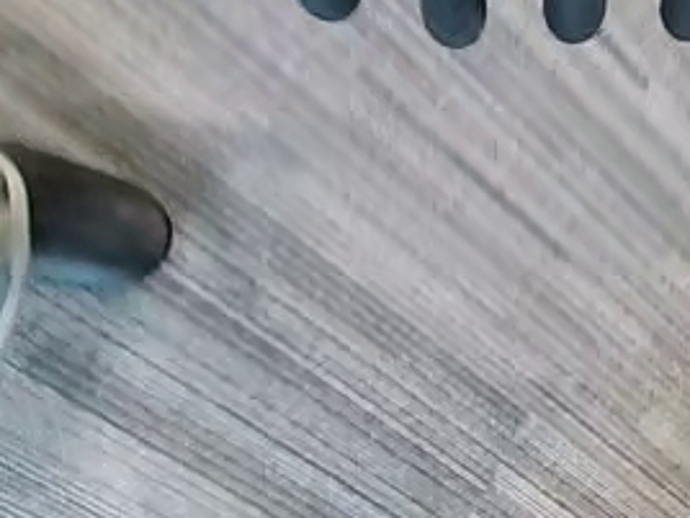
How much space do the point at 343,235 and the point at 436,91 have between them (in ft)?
0.424

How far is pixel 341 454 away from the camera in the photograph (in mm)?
576

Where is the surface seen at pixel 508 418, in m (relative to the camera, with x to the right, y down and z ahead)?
(0.126, 0.125, 0.614)

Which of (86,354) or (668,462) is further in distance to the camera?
(668,462)

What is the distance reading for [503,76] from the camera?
0.618 m

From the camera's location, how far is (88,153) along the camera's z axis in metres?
0.534

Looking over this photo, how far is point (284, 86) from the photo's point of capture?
0.567 meters

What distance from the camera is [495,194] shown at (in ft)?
2.010

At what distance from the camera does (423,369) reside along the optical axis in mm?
593

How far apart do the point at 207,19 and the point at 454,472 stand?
357 millimetres

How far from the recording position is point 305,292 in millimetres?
570

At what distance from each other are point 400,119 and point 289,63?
84 mm

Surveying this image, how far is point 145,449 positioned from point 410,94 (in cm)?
29.7

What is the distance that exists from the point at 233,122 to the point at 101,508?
25.3 cm

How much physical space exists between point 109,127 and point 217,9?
102mm

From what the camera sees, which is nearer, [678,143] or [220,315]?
[220,315]

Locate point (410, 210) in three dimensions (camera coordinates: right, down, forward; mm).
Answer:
(48, -36, 592)

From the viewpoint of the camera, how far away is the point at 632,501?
64.9 centimetres

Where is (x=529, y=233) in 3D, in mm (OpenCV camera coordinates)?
(144, -21, 621)

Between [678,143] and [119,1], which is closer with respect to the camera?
[119,1]

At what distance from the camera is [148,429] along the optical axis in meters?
0.541
